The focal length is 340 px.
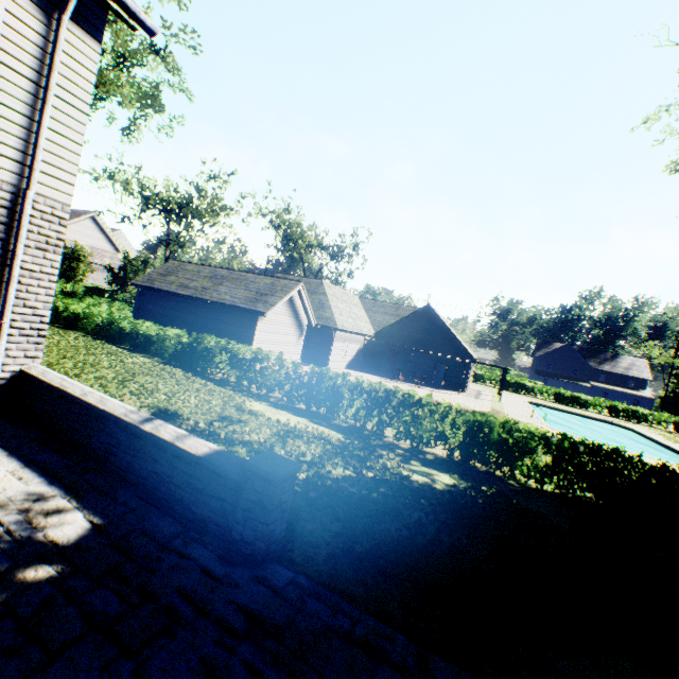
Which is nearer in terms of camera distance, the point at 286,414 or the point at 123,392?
the point at 123,392

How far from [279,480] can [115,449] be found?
2.61m

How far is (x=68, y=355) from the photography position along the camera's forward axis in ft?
34.5

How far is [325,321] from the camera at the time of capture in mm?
28141

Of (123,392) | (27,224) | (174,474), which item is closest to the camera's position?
(174,474)

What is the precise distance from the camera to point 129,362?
13.3m

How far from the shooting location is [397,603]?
3422mm

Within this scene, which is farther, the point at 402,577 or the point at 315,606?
the point at 402,577

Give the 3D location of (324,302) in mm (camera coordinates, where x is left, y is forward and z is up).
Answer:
(1386, 30594, 3298)

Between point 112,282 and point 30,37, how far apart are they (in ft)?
109

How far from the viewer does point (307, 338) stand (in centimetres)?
2905

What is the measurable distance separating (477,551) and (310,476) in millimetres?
3031

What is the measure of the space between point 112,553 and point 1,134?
5737mm

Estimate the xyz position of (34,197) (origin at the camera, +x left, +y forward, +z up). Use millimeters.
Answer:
(4671, 5199, 2169)

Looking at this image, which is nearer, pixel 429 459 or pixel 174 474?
pixel 174 474

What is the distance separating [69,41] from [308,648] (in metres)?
8.36

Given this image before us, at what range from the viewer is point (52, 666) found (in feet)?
7.14

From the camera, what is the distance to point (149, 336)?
17.1 m

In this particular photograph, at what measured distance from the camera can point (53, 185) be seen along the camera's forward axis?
17.6 feet

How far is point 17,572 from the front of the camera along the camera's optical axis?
109 inches

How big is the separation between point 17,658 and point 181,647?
3.23ft

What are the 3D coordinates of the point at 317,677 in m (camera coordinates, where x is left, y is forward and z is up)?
(0.16, 2.47, -2.46)

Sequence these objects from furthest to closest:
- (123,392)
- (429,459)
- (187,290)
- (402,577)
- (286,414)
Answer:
(187,290) → (286,414) → (429,459) → (123,392) → (402,577)
